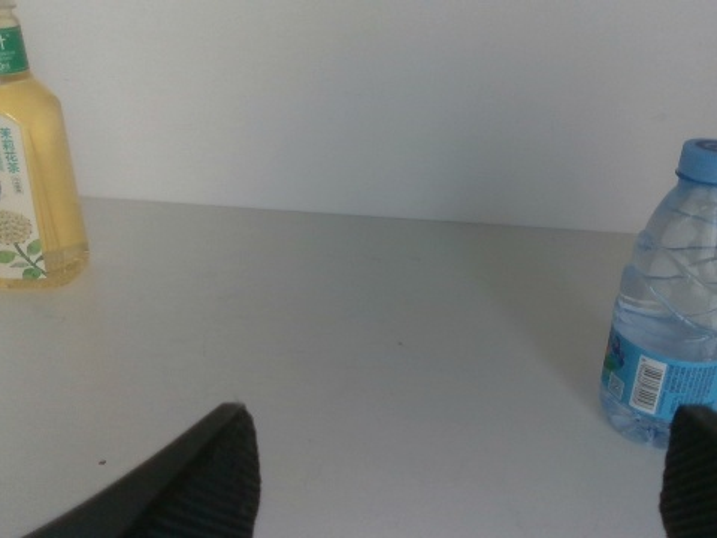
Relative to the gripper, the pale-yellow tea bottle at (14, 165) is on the left.
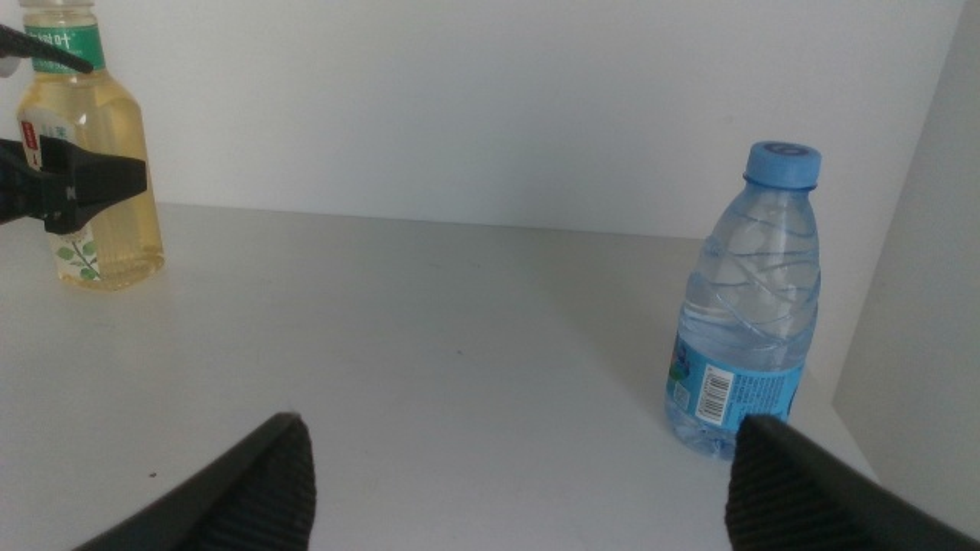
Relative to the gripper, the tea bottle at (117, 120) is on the left.
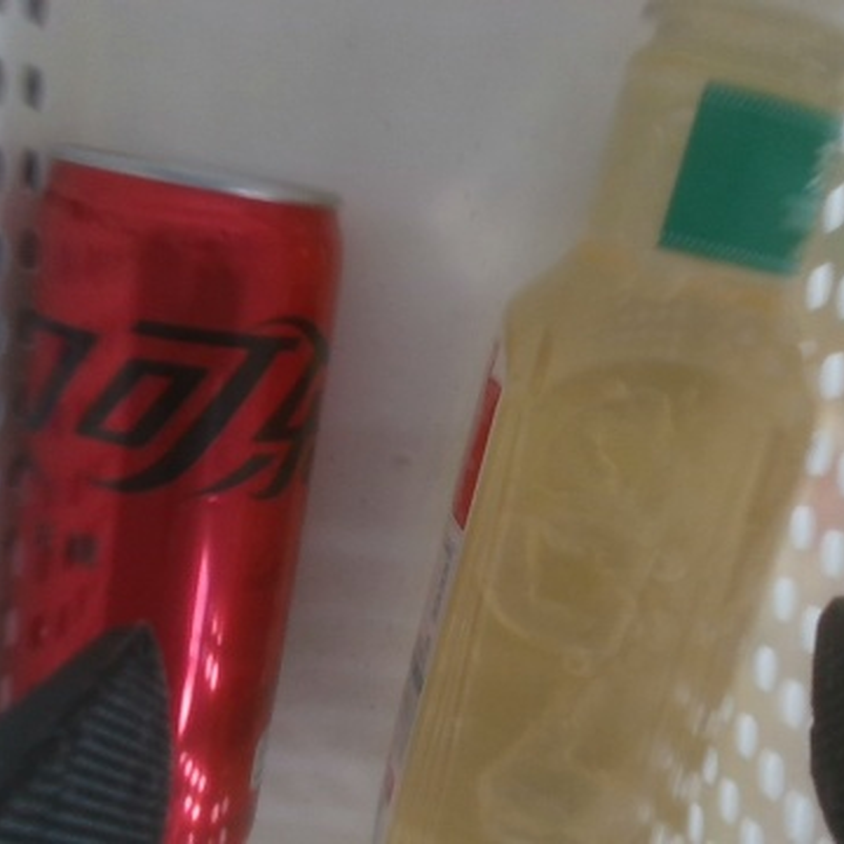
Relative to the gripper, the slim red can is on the left.
